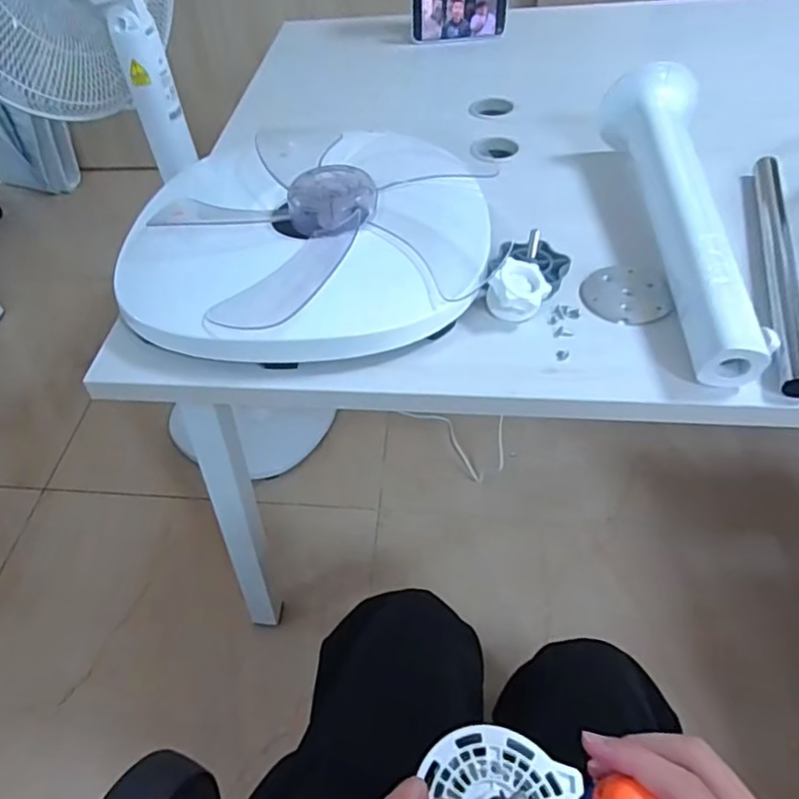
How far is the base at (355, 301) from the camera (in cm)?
65.0
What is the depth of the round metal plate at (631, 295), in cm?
58.6
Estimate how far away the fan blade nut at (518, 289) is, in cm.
57.2
